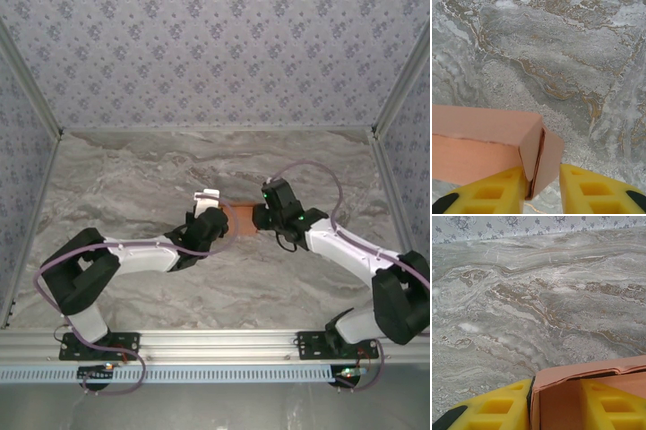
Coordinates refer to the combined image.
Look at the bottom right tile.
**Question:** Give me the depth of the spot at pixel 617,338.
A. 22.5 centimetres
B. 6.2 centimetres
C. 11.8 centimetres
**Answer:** A

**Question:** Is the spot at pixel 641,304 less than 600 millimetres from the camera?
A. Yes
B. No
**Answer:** A

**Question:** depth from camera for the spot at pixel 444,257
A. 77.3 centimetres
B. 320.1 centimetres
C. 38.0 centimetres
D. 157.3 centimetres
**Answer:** C

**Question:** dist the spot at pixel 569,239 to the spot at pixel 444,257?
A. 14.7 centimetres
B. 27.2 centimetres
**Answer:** B

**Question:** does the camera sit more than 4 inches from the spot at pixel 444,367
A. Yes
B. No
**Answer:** A

